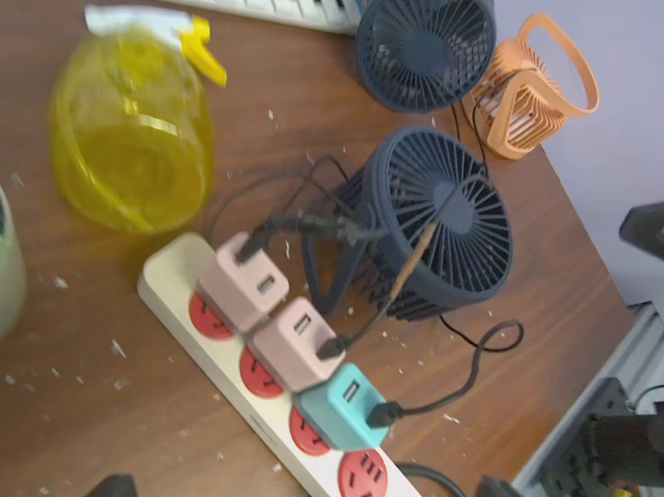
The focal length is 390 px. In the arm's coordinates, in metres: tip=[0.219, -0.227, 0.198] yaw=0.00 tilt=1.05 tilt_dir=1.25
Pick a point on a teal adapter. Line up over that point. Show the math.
Teal adapter: at (341, 406)
Spot straight below the gripper: (156, 490)
Gap right in the picture ≈ 0.073 m
Gap up in the picture ≈ 0.037 m
Picture right, in the arm's axes = (cos(yaw), sin(yaw)) = (cos(0.00), sin(0.00)) = (1.000, 0.000)
Picture up, in the arm's axes = (-sin(yaw), cos(yaw)) = (0.000, 1.000)
Move = gap right * picture right + gap up * picture up = 0.073 * (1.000, 0.000) + 0.037 * (0.000, 1.000) = (0.073, 0.037) m
Goal = tip + move = (0.219, -0.227) + (0.073, 0.037) = (0.292, -0.190) m
Distance to move = sqrt(0.073^2 + 0.037^2) = 0.082 m
Lined up before the move (within 0.02 m)? 0.082 >= 0.02, so no
